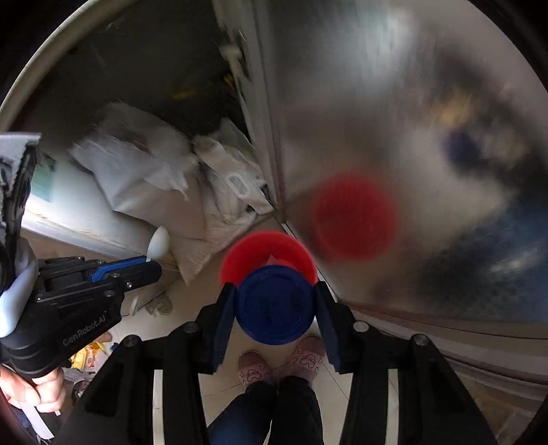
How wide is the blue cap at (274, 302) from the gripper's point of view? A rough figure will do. It measures about 4 cm.
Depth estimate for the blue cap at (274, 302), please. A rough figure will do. Approximately 10 cm.
